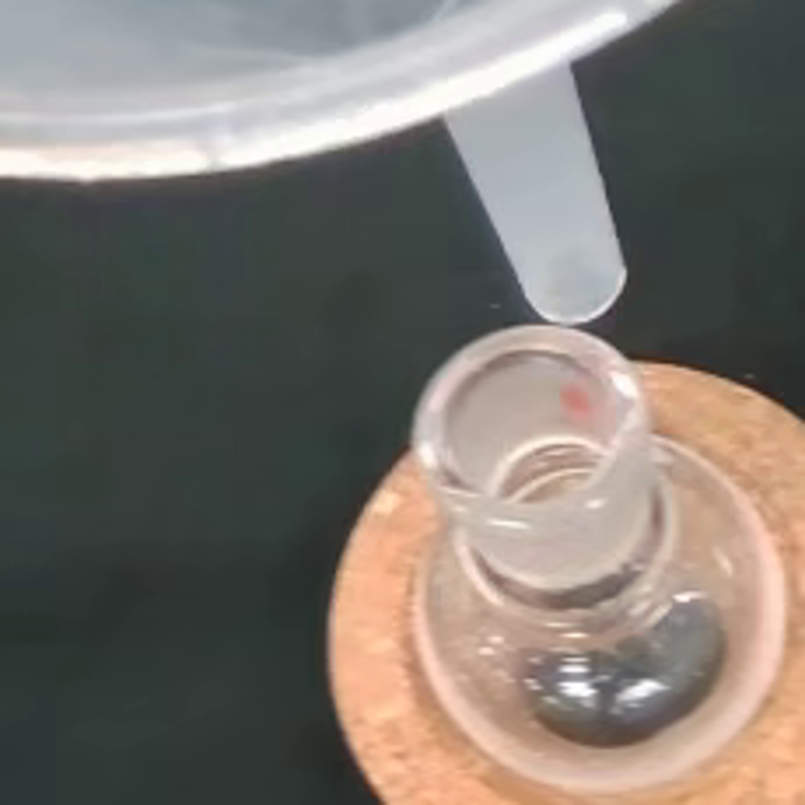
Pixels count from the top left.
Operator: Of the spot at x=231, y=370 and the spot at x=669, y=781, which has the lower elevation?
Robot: spot at x=231, y=370
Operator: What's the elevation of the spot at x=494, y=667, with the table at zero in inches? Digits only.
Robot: 1.7
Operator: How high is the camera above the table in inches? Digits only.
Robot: 12.2
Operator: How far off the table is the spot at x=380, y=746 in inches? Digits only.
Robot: 1.1
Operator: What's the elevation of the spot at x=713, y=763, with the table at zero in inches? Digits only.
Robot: 1.2
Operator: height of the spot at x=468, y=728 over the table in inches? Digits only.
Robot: 1.3
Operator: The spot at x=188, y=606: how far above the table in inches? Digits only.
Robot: 0.0
